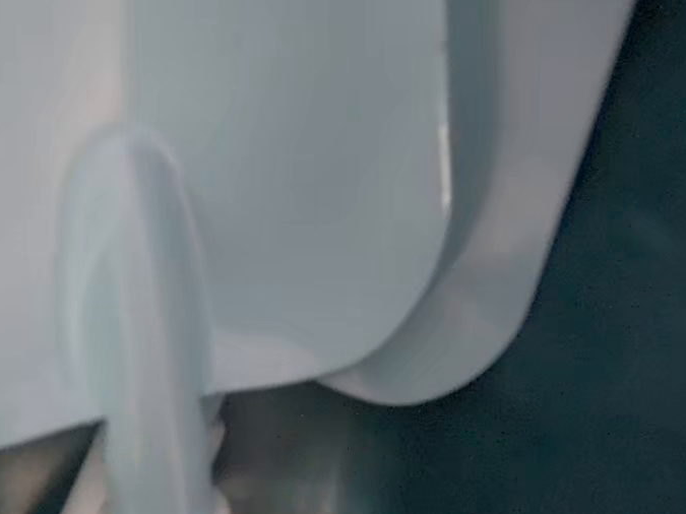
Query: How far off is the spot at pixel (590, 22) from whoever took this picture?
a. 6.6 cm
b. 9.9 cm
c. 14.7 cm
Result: b. 9.9 cm
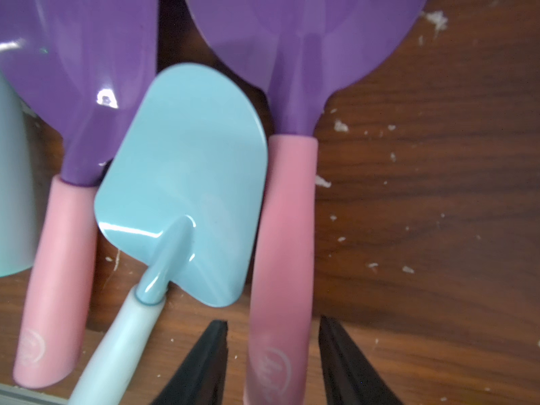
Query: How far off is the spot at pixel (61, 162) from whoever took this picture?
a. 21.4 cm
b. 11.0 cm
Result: b. 11.0 cm
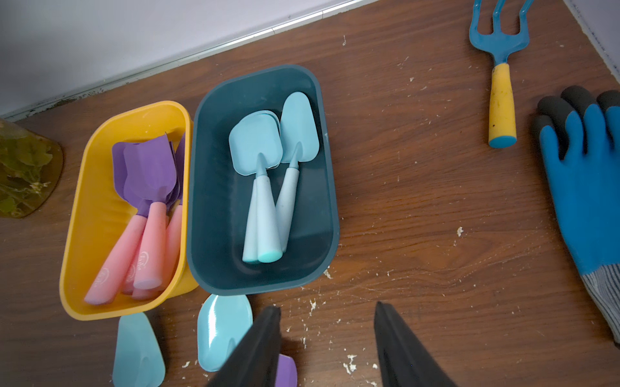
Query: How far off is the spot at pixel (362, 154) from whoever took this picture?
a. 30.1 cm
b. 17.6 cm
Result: a. 30.1 cm
